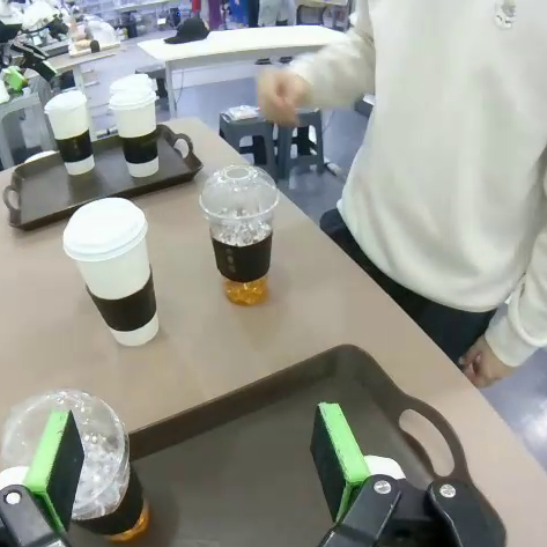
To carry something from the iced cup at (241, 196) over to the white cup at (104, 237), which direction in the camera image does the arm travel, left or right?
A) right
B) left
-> B
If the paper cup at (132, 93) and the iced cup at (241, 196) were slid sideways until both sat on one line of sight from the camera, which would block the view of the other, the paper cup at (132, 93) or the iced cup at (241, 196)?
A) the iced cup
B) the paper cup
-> A
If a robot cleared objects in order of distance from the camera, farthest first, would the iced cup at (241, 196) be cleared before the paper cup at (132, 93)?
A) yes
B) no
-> B
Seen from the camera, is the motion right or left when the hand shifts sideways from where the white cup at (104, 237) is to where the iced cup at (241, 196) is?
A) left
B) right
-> B
